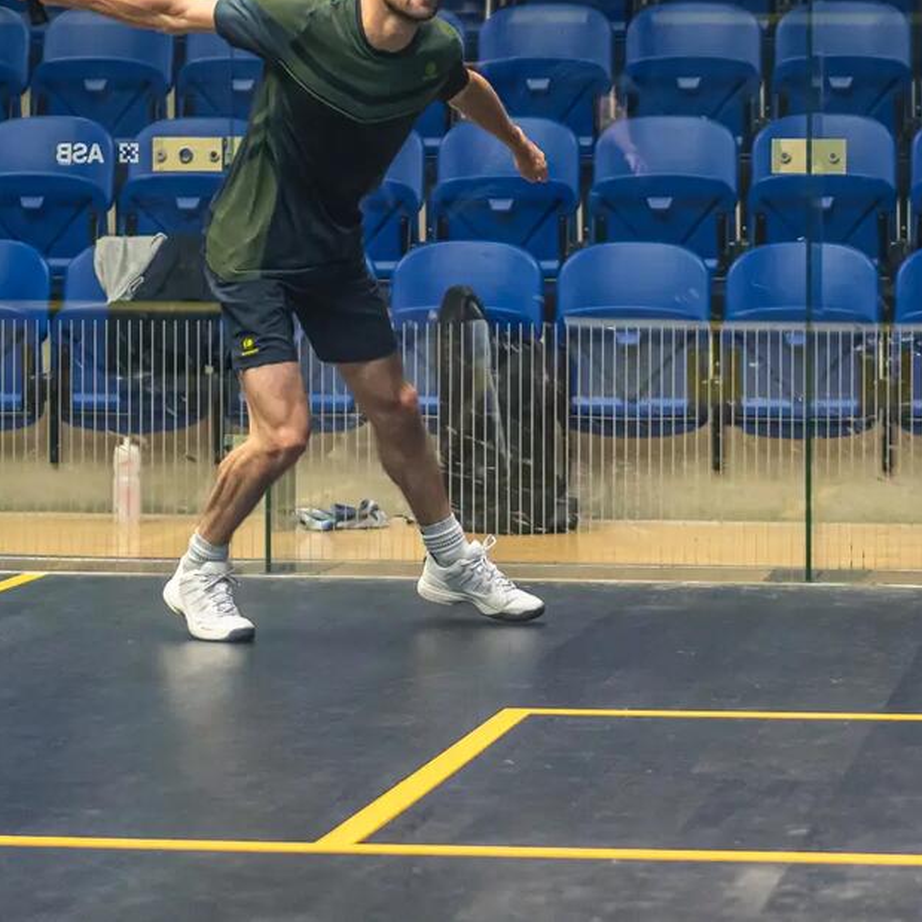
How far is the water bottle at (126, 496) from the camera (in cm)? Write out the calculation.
Endpoints: (127, 438), (127, 556)
Real span ≈ 25.7 cm
Span in the image = 556 − 438 = 118 px
Focal length ≈ 2790 px
Distance from the camera = focal length × real span / span in the image = 2790 × 25.7 / 118 = 607.7 cm
